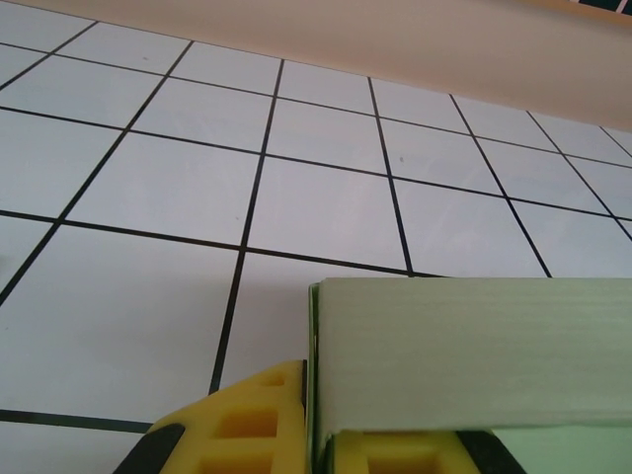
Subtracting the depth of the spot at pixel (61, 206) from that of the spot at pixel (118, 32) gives 186mm.
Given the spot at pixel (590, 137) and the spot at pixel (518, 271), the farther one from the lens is the spot at pixel (590, 137).
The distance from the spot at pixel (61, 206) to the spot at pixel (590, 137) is 527mm.
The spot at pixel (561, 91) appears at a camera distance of 489mm.
